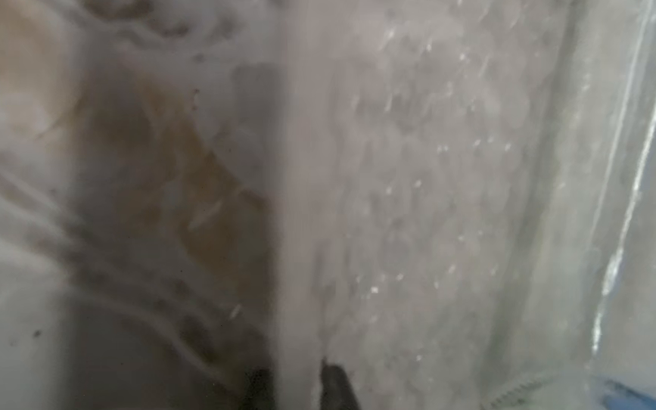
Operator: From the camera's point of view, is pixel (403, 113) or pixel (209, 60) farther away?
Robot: pixel (403, 113)
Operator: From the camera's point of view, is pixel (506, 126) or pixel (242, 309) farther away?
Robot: pixel (506, 126)
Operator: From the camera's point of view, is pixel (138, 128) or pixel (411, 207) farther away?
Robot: pixel (411, 207)
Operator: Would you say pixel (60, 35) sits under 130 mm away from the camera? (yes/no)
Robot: yes
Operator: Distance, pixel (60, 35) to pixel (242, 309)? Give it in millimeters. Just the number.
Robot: 53
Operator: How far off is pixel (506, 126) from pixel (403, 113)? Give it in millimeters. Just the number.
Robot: 32
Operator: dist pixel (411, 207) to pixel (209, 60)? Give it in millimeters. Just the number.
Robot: 54
